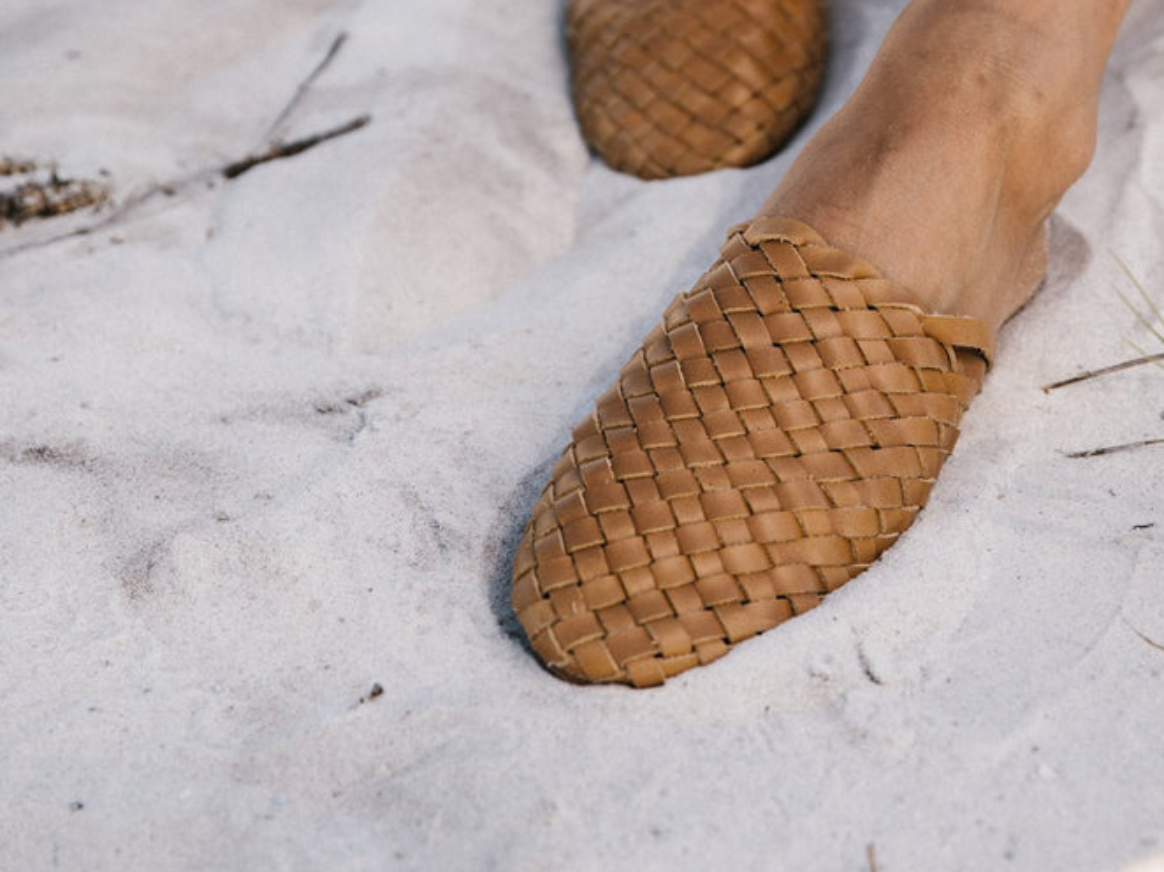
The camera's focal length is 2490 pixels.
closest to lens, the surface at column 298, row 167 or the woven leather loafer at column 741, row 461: the woven leather loafer at column 741, row 461
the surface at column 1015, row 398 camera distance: 763 mm
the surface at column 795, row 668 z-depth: 680 mm
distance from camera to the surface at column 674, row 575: 686 mm
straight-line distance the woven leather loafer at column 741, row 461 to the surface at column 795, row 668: 59 mm
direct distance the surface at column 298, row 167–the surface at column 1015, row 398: 274 mm
